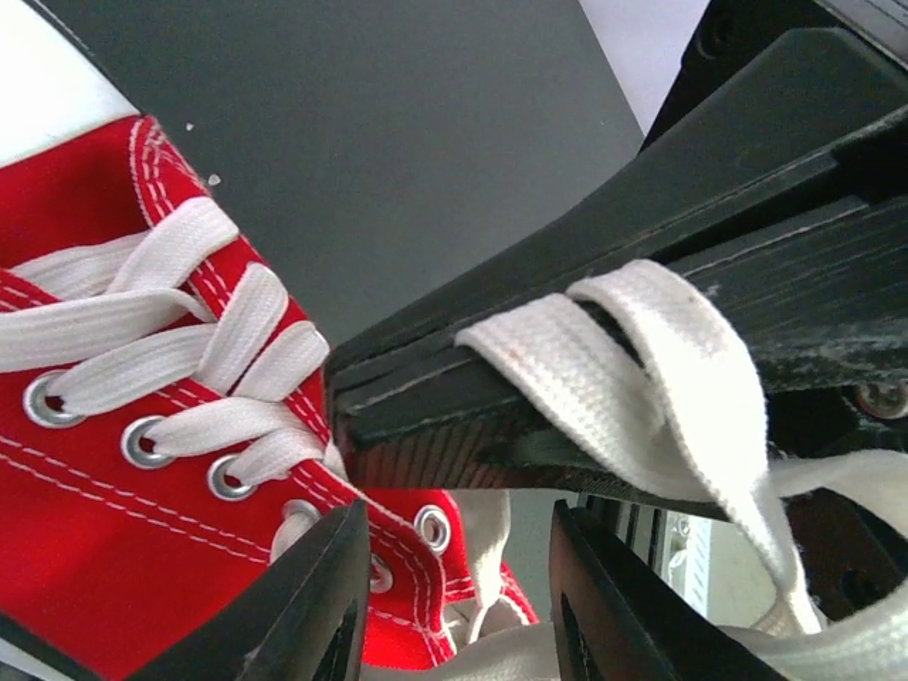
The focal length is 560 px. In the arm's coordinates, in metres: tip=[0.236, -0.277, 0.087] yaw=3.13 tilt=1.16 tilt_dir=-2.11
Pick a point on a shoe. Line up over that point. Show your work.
Shoe: at (168, 454)
Going straight down, the gripper lands at: (459, 537)
Error right in the picture: about -0.035 m
Error up in the picture: about 0.014 m
Picture right, in the arm's axes = (cos(yaw), sin(yaw)) = (cos(3.13), sin(3.13)) = (-1.000, 0.012)
Picture up, in the arm's axes = (-sin(yaw), cos(yaw)) = (-0.012, -1.000)
Move = error right * picture right + error up * picture up = -0.035 * (-1.000, 0.012) + 0.014 * (-0.012, -1.000) = (0.035, -0.014) m
New position = tip + move = (0.236, -0.277) + (0.035, -0.014) = (0.271, -0.291) m
Length of the move = sqrt(0.035^2 + (-0.014)^2) = 0.038 m
Already lined up (within 0.02 m)? 0.038 >= 0.02, so no
